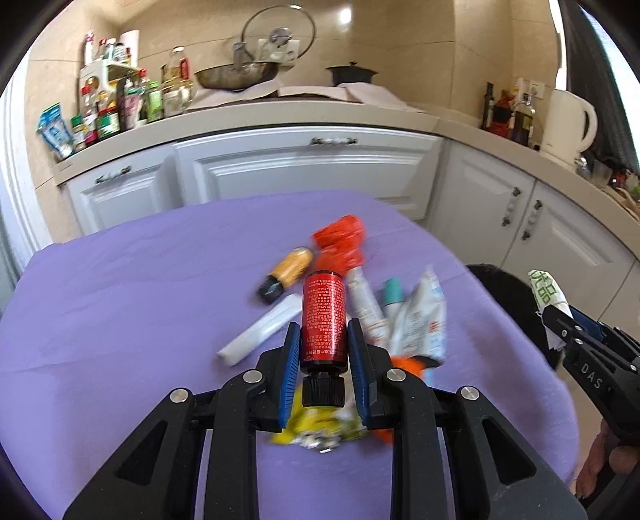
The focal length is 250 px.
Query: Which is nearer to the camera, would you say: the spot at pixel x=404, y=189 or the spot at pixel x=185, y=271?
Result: the spot at pixel x=185, y=271
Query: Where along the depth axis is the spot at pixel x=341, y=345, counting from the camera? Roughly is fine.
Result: approx. 4 in
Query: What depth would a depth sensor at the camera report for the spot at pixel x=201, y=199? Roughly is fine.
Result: approx. 21 in
